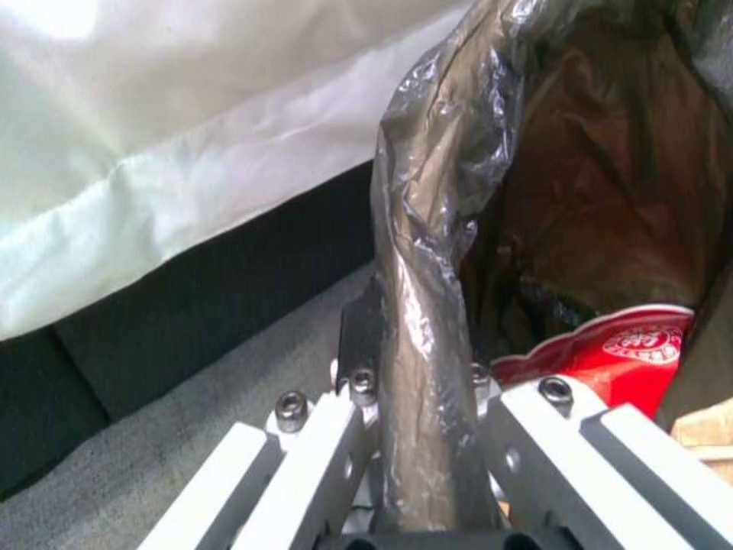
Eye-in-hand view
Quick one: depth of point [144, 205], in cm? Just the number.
12.3

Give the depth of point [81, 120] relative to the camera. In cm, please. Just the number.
10.1

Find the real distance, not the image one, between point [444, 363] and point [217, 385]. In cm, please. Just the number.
17.3

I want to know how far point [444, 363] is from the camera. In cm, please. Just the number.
9.4

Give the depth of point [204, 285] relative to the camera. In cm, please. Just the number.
19.6

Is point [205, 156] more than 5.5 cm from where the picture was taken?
yes

